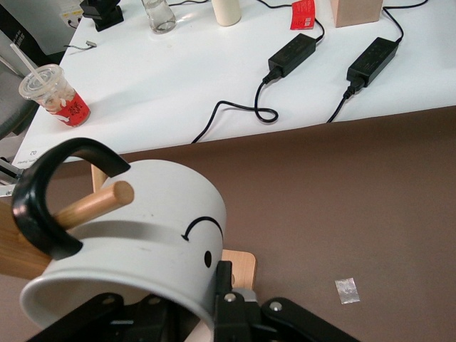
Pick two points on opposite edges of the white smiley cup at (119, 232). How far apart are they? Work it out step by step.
Real span ≈ 9.9 cm
Opposite edges: (23, 232), (223, 233)
Span in the image = √((223 - 23)² + (233 - 232)²) = 200 px
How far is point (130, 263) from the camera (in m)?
0.11
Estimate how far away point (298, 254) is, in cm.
40.2
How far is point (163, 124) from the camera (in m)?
0.60
